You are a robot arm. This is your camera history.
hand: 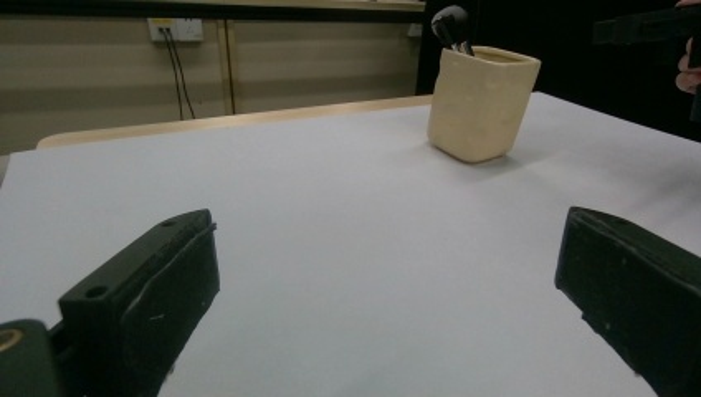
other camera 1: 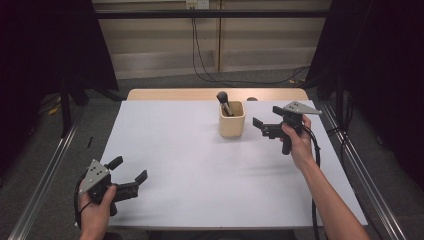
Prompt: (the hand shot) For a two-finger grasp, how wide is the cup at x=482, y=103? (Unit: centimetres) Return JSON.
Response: {"result_cm": 9.4}

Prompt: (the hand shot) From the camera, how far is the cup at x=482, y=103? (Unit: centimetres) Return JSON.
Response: {"result_cm": 35.3}

